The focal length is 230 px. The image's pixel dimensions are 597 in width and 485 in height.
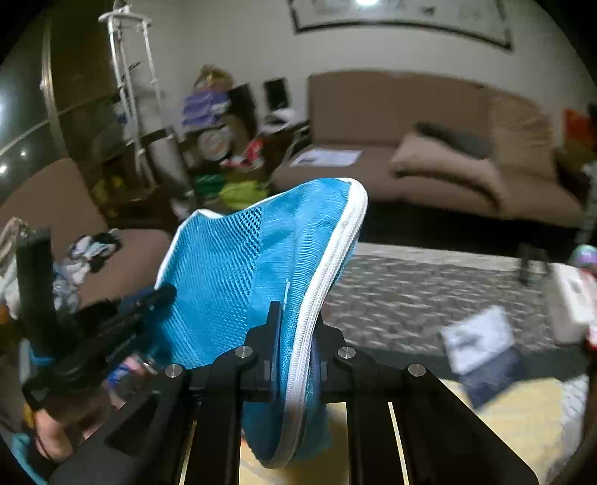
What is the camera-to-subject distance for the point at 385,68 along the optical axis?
3.622 feet

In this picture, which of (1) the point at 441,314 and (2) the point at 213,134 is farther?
(2) the point at 213,134

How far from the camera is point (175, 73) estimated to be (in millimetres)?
1259

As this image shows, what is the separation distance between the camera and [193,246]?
8.50 inches

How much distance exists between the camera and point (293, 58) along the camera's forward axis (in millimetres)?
1256

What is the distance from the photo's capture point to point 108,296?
1.780 feet

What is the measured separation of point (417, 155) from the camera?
79.3 centimetres

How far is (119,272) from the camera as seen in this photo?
61.9 cm

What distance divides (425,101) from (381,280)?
50.19 inches

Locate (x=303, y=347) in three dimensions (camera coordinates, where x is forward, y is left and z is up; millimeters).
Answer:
(95, -4, -44)

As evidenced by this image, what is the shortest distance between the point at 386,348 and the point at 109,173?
4.787 ft

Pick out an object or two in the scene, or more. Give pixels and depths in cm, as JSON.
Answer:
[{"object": "patterned rug", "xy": [429, 295], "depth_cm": 40.4}, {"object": "booklet", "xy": [481, 336], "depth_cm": 28.1}]

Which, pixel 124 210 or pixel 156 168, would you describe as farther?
pixel 156 168

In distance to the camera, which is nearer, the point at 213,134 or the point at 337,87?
the point at 337,87

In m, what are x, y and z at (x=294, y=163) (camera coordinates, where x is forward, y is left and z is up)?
(1.090, -0.010, 0.420)

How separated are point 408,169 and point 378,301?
2.193ft

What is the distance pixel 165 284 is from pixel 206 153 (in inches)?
59.87

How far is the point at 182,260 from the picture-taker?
0.713 feet
